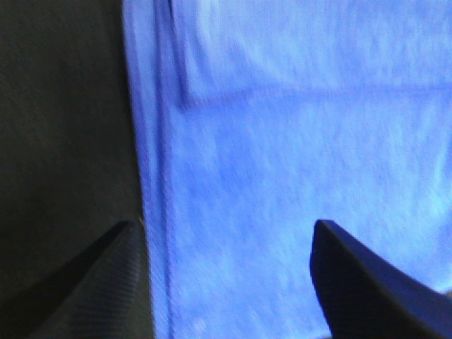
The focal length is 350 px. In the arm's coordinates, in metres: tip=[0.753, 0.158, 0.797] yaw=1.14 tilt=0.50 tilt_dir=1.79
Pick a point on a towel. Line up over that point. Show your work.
Towel: at (282, 176)
Spot straight below the gripper: (172, 207)
Gap right in the image ≈ 0.067 m
Gap up in the image ≈ 0.013 m
Image right, in the arm's axes = (cos(yaw), sin(yaw)) = (cos(1.14), sin(1.14)) = (0.418, 0.909)
Image up, in the arm's axes = (-sin(yaw), cos(yaw)) = (-0.909, 0.418)
Move = gap right × image right + gap up × image up = 0.067 × (0.418, 0.909) + 0.013 × (-0.909, 0.418) = (0.016, 0.066) m
Goal = tip + move = (0.753, 0.158) + (0.016, 0.066) = (0.769, 0.224) m
Distance to move = √(0.016² + 0.066²) = 0.068 m
Lined up to begin with (within 0.02 m)? 0.068 ≥ 0.02, so no
